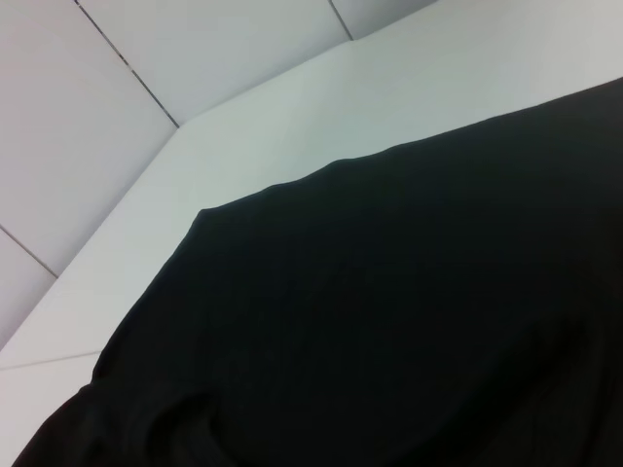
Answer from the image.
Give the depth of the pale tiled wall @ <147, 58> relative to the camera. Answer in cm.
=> 107.4cm, roughly.
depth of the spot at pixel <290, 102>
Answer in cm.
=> It's about 89.6cm away.
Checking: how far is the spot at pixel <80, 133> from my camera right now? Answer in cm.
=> Approximately 100.2cm.
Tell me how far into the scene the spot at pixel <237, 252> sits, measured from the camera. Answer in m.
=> Somewhere near 0.614m.
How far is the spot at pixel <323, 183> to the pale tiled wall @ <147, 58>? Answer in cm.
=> ~61.0cm
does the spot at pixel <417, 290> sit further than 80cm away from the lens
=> No
